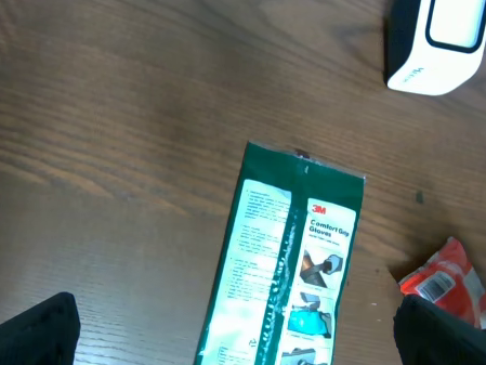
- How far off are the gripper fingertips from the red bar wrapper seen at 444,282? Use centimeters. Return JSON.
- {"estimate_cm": 36.5}
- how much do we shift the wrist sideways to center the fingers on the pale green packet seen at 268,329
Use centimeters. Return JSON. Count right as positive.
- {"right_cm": 3.4}
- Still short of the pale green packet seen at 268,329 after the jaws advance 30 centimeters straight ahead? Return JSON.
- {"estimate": false}
